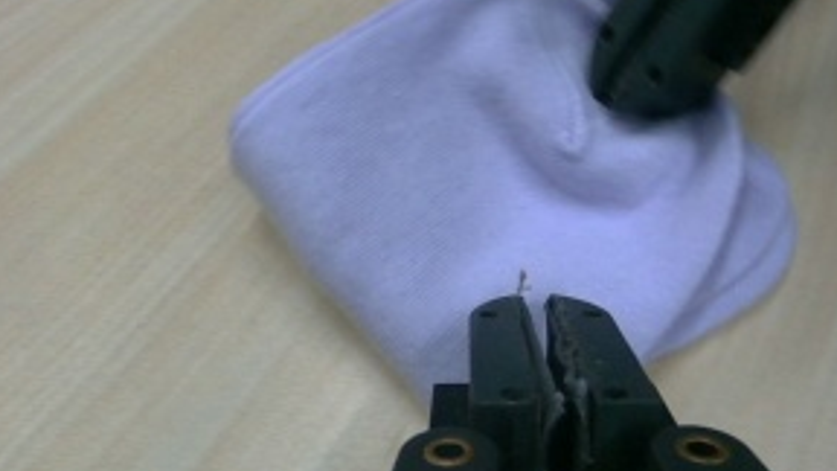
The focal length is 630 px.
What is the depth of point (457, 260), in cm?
10.7
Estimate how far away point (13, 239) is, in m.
0.13
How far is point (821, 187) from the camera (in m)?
0.15
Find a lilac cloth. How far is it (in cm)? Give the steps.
Location: (446, 172)
Edges: (389, 10), (646, 359)
Size in the image = √((646 - 389)² + (359 - 10)²) = 433 px
True size ≈ 7.4 cm
Depth = focal length × true size / size in the image = 630 × 7.4 / 433 = 10.8 cm
